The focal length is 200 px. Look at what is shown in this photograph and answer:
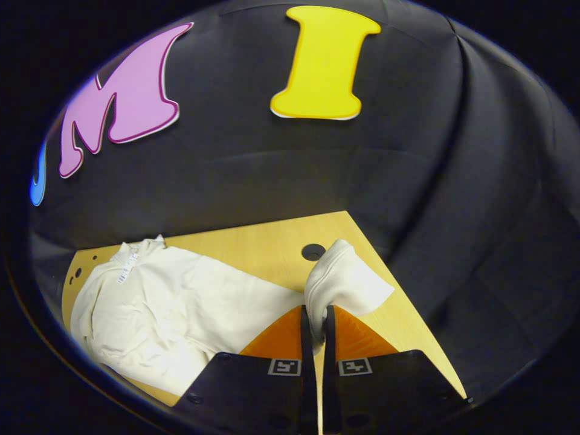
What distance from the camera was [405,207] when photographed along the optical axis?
1.639 ft

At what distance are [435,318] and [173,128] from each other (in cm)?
102.4

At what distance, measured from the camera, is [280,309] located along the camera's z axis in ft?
1.038

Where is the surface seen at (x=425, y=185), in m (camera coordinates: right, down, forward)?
(0.373, -0.104, 0.438)

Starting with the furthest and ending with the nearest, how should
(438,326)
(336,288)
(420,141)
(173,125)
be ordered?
(438,326) → (420,141) → (173,125) → (336,288)

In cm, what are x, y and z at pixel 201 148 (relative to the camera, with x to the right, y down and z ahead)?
(-16.6, -14.3, 31.1)

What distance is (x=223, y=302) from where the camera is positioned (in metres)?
0.324

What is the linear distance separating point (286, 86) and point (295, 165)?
18.8cm

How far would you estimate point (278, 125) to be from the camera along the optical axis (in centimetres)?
31.6

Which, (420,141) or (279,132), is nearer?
(279,132)

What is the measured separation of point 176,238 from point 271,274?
0.316 meters

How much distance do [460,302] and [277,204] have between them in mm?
699

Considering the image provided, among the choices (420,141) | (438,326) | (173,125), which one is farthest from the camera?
(438,326)

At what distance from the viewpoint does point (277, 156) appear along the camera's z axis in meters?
0.368

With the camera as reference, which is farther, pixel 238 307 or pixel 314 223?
pixel 314 223

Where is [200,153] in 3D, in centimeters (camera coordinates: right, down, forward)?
(-17.0, -13.4, 31.9)

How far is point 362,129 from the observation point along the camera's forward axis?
34.9cm

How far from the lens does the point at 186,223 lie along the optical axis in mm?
466

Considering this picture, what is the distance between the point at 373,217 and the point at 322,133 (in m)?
0.342

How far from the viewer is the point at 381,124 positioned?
34.2 cm

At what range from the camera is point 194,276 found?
364 mm

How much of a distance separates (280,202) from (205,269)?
0.254 metres

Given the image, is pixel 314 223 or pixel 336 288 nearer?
pixel 336 288
